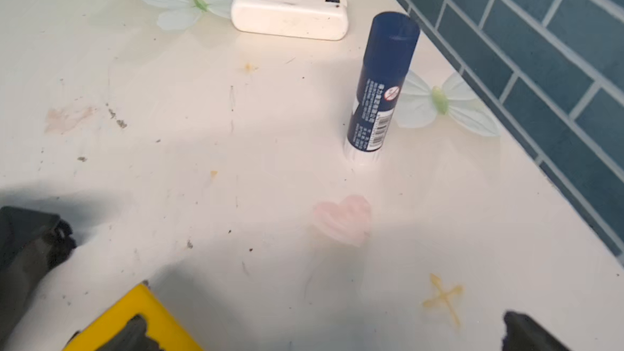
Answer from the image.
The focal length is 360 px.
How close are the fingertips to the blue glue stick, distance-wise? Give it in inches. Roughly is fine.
5
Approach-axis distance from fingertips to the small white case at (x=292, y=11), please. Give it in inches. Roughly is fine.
10
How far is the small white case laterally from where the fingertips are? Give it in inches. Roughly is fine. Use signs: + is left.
1
